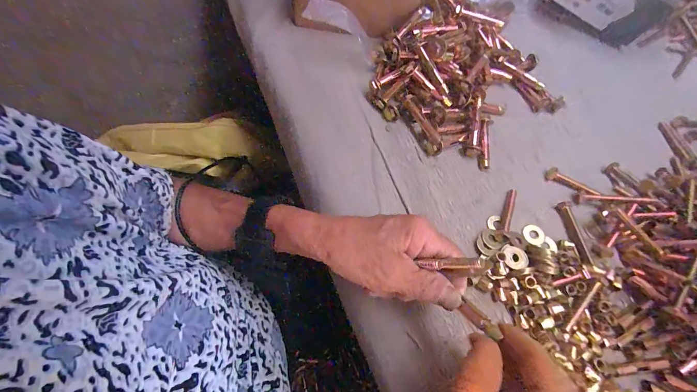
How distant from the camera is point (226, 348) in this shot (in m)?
0.238

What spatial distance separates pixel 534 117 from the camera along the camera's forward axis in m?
0.366

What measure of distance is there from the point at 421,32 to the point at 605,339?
34.9cm

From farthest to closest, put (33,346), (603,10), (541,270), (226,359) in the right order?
(603,10), (541,270), (226,359), (33,346)

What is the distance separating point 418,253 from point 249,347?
190 mm

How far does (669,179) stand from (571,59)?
0.193 metres

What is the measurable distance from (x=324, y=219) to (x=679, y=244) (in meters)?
0.324

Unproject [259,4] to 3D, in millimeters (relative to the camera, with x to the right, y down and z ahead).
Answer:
(-104, -224, 355)

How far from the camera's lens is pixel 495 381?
0.170 metres

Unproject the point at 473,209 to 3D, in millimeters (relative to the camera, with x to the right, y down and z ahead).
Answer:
(126, 13, 307)

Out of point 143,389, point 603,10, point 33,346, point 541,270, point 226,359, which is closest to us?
point 33,346

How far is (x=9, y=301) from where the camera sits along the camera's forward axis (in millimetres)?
131

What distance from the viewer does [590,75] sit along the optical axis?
40.5cm

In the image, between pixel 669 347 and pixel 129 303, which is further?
pixel 669 347

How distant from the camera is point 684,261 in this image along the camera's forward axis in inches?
10.48

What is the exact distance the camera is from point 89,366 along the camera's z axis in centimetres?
15.1

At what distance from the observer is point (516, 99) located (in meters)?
0.368

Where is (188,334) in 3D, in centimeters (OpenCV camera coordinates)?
(-11.5, 10.0, 21.8)

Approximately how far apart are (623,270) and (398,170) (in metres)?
0.228

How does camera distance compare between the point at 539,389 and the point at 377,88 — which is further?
the point at 377,88

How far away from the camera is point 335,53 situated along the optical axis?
39.5 centimetres

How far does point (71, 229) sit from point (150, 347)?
85 millimetres

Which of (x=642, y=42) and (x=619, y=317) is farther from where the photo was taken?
(x=642, y=42)
